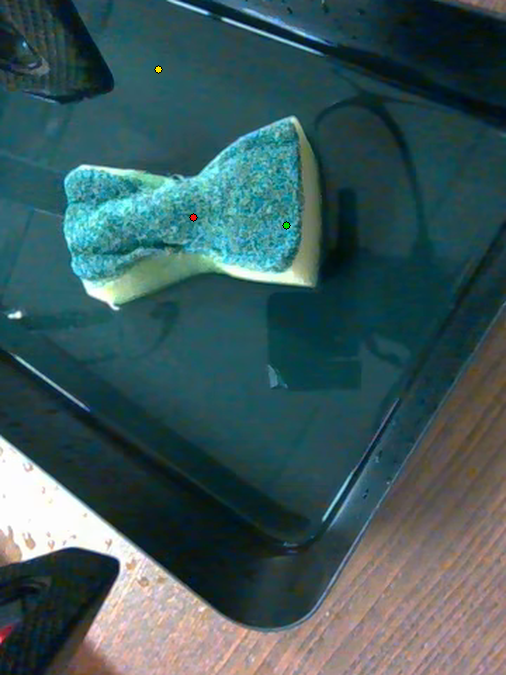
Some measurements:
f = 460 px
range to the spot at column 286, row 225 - 14 centimeters.
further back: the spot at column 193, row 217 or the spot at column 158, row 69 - The spot at column 158, row 69.
